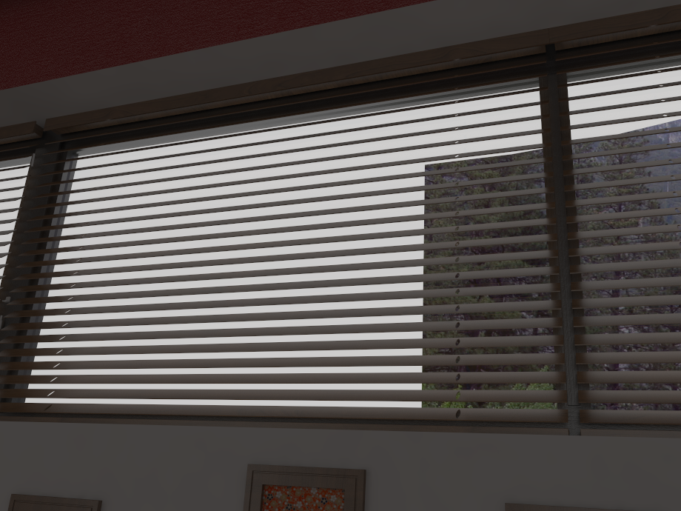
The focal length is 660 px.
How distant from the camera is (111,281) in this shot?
66.3 inches

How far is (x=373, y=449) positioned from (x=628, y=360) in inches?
20.1

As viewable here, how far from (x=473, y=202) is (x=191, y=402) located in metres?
0.80

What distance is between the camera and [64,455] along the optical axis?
3.97ft

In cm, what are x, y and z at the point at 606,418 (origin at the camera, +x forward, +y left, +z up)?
(117, -47, -29)

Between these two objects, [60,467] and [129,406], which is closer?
[60,467]

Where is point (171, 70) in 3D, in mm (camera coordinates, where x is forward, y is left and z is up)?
(1687, 436, 476)

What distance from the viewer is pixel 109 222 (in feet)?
5.69

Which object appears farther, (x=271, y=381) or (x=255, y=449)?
(x=271, y=381)

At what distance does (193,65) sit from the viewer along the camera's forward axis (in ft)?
5.45

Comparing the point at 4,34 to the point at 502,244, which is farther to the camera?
the point at 4,34

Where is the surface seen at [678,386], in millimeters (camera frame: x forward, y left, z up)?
(1203, -617, -239)

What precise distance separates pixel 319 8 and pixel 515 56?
0.46 metres

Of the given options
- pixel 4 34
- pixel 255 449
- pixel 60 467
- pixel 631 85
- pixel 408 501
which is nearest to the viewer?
pixel 408 501

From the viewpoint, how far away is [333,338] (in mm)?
1473

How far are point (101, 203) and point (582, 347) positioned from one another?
52.6 inches

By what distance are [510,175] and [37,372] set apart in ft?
4.29

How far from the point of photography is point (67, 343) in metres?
1.74

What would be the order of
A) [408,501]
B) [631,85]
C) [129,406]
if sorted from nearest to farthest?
[408,501] → [631,85] → [129,406]

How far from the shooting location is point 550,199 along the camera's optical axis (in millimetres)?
1391

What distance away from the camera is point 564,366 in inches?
49.9

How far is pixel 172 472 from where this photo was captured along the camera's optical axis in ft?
3.68

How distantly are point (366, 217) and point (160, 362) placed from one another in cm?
59
